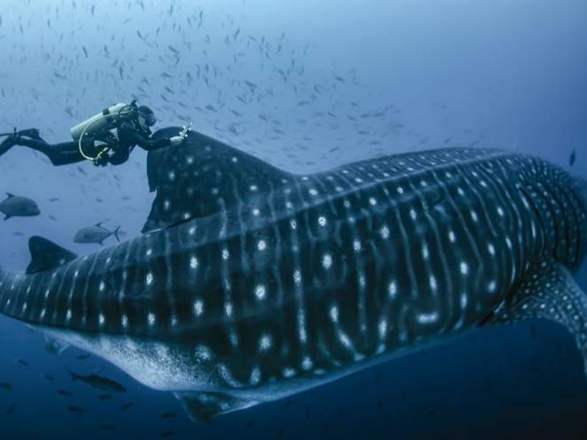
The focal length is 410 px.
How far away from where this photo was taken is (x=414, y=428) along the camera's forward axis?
12.3m

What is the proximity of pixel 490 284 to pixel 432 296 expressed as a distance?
600 millimetres

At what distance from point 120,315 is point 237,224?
1166 mm

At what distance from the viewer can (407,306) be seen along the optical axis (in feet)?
10.9

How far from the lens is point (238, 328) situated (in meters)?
3.14

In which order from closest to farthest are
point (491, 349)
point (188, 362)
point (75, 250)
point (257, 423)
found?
point (188, 362) < point (257, 423) < point (491, 349) < point (75, 250)

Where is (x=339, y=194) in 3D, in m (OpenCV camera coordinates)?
(0.37, -0.21, 3.41)

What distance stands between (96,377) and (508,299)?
440 centimetres

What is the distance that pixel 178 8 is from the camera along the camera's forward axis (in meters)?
20.2

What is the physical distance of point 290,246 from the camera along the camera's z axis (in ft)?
10.4

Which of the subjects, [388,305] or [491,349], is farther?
[491,349]

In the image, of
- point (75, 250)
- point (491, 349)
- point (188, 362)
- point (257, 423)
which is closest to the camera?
point (188, 362)

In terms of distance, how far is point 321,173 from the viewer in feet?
12.3

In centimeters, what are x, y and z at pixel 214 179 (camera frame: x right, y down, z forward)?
(-68, -35, 352)

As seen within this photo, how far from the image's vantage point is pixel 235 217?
3.32 metres

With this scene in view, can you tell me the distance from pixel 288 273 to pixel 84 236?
579cm

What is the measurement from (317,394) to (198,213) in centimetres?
1009

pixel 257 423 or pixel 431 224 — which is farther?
pixel 257 423

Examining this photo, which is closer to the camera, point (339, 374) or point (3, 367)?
point (339, 374)

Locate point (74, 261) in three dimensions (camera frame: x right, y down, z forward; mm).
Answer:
(-1907, 364, 3460)

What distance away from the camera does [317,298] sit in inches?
125

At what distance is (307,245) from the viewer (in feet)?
10.5

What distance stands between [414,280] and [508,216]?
3.98ft
